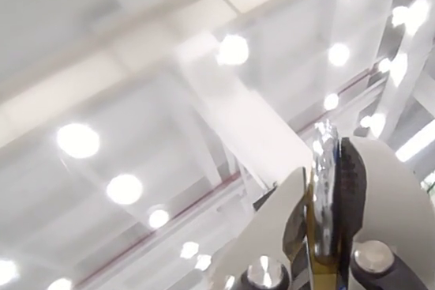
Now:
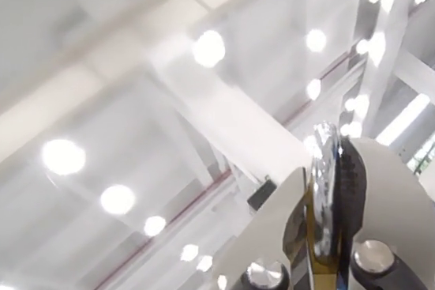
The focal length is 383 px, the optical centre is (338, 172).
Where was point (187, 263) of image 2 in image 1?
[186, 260]
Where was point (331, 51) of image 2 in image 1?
[352, 67]
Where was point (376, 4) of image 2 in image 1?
[401, 26]
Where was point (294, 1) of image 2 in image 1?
[322, 14]
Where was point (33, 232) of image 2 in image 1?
[38, 212]
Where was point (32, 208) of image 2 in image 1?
[41, 187]
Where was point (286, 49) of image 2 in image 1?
[309, 60]
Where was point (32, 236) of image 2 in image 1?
[37, 215]
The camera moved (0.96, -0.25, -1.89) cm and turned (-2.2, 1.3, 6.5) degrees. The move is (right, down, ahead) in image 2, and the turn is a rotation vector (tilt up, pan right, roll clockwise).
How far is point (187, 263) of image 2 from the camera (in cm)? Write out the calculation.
Same point in image 1: (186, 260)
Lens distortion: small
Without the rotation = (186, 260) rotated by (2.2, -1.3, -6.5) degrees = (187, 262)
Disparity in y = 262 − 263 = -1 px, too small to triangulate
Depth ≈ 602.9 cm
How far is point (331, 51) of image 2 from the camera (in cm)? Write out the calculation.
Same point in image 1: (352, 67)
Lens distortion: small
Without the rotation = (352, 67) rotated by (2.2, -1.3, -6.5) degrees = (330, 51)
Disparity in x = 330 − 331 = -1 px, too small to triangulate
Depth ≈ 502.8 cm
